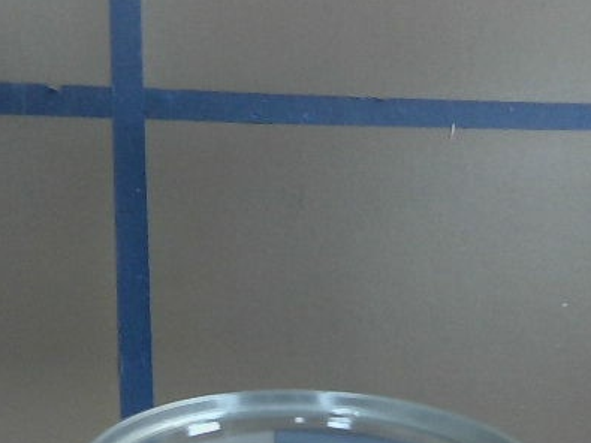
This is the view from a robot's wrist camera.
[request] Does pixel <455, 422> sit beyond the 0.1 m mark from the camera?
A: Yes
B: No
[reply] A
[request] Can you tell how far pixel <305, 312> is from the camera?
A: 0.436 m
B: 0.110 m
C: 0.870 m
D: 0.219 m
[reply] D
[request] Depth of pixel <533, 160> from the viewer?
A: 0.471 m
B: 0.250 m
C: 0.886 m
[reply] B
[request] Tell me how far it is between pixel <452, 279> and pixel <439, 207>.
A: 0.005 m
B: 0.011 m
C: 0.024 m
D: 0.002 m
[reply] C
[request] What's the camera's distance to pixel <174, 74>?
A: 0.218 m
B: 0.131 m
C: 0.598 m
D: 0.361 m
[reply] A
